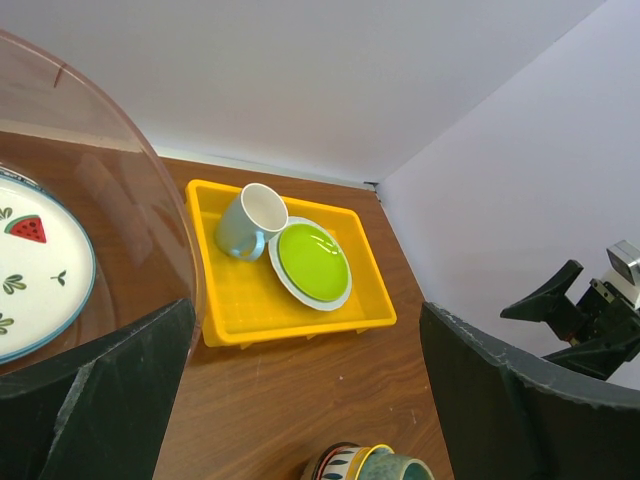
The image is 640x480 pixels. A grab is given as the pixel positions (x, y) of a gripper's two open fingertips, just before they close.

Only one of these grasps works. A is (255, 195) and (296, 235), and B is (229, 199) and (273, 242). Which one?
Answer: B

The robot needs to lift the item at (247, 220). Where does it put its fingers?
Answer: [[228, 199], [272, 242]]

